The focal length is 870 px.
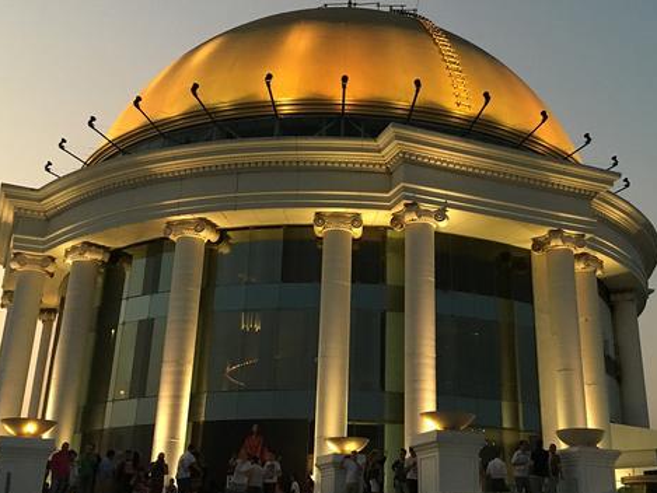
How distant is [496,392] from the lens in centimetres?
2933

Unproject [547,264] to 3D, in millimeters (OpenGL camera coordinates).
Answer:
(7616, -613, -30040)

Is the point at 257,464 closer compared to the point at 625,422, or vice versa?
the point at 257,464

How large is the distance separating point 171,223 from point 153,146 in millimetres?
5354

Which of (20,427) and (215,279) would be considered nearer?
(20,427)

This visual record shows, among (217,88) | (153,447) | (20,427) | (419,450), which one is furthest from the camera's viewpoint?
(217,88)

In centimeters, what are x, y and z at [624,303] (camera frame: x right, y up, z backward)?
(1258, -242, -3648)

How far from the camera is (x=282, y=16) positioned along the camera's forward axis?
122ft

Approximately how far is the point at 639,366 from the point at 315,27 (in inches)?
769

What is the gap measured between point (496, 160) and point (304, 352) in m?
8.98

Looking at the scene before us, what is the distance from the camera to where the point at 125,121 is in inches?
1442

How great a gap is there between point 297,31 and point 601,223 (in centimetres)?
1397

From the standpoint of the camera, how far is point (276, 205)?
94.9ft

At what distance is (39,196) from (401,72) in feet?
46.9

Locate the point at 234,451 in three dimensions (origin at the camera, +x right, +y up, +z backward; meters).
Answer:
(-2.92, -6.42, -27.79)

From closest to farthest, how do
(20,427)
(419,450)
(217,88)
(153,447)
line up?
1. (419,450)
2. (20,427)
3. (153,447)
4. (217,88)

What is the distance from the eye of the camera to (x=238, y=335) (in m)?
29.3

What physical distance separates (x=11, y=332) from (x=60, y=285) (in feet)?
14.5

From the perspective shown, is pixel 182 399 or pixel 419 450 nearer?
pixel 419 450

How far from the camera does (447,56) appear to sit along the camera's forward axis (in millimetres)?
34134

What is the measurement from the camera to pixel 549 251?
29.8 metres

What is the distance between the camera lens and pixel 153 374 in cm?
3011

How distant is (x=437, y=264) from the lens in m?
30.1
